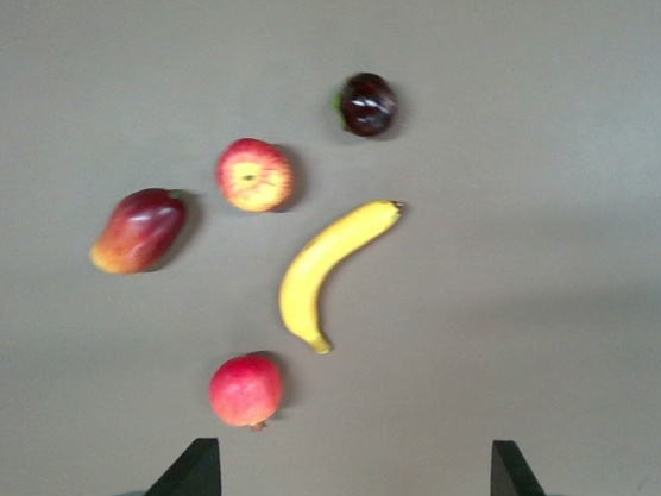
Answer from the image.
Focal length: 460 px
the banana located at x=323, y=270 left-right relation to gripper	left
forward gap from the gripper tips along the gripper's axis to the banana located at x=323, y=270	33.8 cm
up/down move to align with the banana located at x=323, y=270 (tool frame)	5.3 cm up
